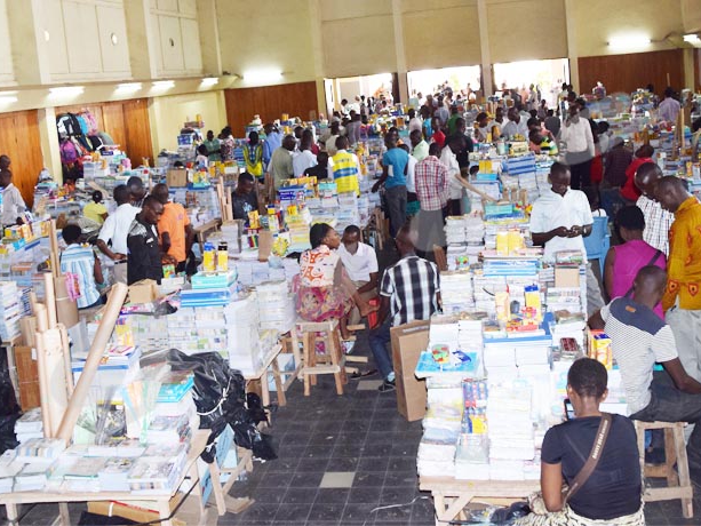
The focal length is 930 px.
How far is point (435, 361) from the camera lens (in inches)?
243

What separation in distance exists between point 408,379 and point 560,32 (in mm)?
21068

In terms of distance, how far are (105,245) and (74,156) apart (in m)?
9.72

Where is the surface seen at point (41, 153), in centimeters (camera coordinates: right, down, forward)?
(-623, -220, 1883)

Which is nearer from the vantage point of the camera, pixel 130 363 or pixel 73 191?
pixel 130 363

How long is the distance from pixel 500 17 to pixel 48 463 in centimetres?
2365

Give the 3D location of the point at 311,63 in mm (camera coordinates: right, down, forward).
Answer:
(-1162, -5963, 27891)

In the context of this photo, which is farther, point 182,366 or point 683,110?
point 683,110

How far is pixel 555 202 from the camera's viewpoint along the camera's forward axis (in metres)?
8.69

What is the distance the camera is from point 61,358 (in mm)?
5935

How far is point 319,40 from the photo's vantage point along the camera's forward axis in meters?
27.9

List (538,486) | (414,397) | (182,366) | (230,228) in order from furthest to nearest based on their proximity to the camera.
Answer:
1. (230,228)
2. (414,397)
3. (182,366)
4. (538,486)

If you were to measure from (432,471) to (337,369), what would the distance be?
10.9 feet

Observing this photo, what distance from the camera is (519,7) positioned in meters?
26.8

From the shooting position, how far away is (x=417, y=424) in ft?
26.0

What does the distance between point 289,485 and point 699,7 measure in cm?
2251

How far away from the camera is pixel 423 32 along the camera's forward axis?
27655 mm

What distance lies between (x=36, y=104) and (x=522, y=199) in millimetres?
10605

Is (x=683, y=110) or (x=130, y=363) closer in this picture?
(x=130, y=363)

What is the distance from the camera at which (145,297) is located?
7.75m

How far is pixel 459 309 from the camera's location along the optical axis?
7.32 m

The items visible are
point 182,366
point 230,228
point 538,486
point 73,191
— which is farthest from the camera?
point 73,191

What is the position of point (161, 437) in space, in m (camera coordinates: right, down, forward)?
(-1.19, 1.10, 5.90)
